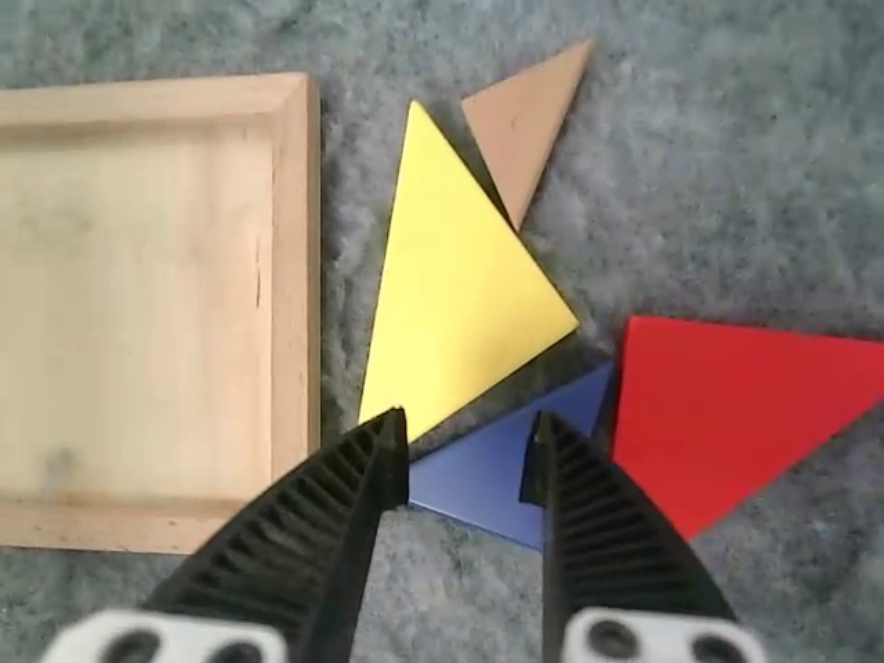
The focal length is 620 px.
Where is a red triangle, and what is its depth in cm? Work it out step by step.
Position in the image: (725, 404)
Edge pixels: (739, 502), (759, 329)
Size in pixels = √((759 - 739)² + (502 - 329)²) = 174 px
True size ≈ 4.0 cm
Depth = focal length · true size / size in pixels = 620 · 4.0 / 174 = 14.3 cm
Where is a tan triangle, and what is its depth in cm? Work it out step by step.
Position in the image: (514, 116)
Edge pixels: (466, 99), (555, 136)
Size in pixels = √((555 - 466)² + (136 - 99)²) = 96 px
True size ≈ 2.4 cm
Depth = focal length · true size / size in pixels = 620 · 2.4 / 96 = 15.5 cm
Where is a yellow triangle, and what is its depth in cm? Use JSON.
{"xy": [471, 310], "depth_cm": 15.3}
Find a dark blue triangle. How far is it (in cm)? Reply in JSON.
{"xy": [467, 482], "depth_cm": 15.2}
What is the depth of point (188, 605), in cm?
7.6
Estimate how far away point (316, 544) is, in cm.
8.9
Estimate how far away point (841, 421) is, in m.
0.142
